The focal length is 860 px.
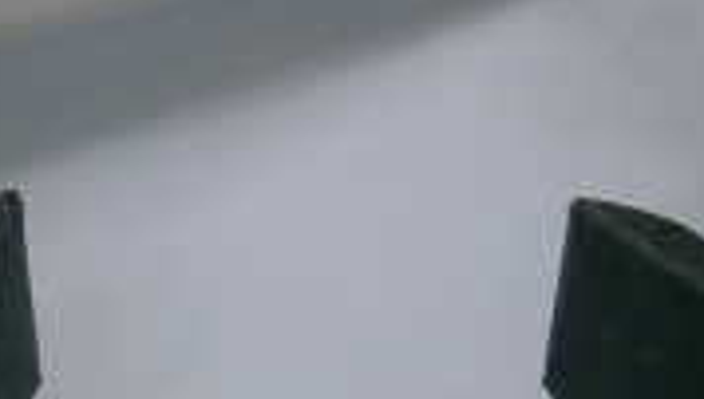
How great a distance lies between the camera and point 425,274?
286 mm

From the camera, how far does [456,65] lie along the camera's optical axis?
0.362m

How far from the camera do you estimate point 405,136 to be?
323mm

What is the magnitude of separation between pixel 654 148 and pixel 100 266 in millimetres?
252

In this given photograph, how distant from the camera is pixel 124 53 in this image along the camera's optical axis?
0.944ft

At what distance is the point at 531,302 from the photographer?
29.9 centimetres

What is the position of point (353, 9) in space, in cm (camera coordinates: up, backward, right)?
(7.6, -35.6, -0.1)

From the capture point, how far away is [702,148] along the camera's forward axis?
0.402 metres

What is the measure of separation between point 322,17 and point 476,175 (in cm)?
8.7

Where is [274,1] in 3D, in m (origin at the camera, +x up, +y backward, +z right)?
(0.076, -0.338, -0.031)

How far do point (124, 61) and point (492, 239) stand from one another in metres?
0.141

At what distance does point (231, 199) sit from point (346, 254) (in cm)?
4.1

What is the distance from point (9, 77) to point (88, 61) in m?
0.028

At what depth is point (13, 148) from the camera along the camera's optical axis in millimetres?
246

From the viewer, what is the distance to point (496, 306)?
29.1 centimetres

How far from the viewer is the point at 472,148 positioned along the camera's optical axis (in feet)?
1.100

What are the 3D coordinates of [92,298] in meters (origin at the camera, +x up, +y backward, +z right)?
(-0.027, -0.228, -0.071)

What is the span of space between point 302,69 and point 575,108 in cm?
12.6
